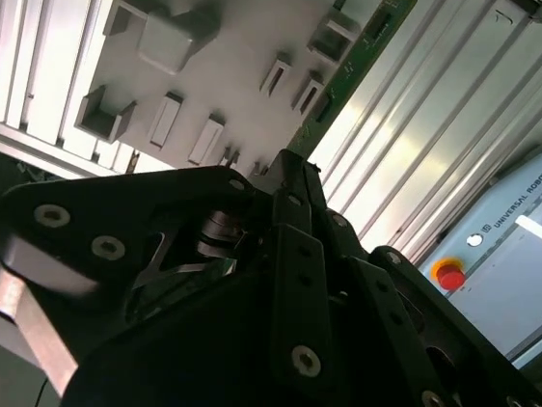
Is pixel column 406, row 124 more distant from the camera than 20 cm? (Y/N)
Y

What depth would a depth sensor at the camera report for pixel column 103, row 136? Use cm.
36.3 cm

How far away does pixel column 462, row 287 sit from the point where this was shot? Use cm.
46.8 cm

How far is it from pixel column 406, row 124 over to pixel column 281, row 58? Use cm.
14.8 cm

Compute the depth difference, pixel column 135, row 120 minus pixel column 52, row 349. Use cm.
32.2 cm

